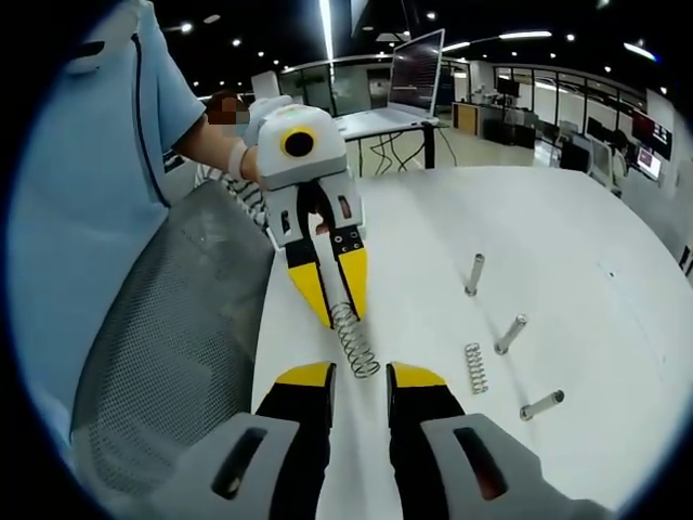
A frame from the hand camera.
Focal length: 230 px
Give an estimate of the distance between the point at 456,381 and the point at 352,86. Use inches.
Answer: 244.9 in.
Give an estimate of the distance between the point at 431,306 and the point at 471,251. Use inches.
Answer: 4.9 in.
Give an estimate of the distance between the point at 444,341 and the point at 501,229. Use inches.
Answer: 10.0 in.
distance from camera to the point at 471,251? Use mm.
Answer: 316 mm.
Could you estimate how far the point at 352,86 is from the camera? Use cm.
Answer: 443.4 cm.
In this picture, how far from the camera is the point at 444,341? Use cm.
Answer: 22.2 cm.
